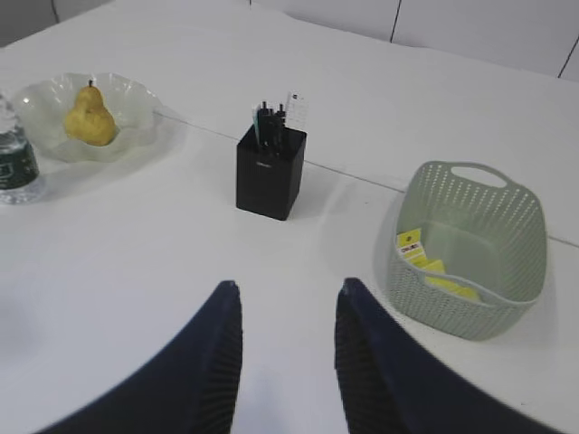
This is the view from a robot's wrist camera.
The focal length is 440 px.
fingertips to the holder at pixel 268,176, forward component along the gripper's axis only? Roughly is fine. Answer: approx. 42 cm
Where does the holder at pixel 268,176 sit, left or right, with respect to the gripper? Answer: left
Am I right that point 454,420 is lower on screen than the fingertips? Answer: yes
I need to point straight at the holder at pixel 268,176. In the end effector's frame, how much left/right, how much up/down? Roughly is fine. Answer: left: 2 cm, then down: 13 cm
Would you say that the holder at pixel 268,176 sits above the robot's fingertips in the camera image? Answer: yes
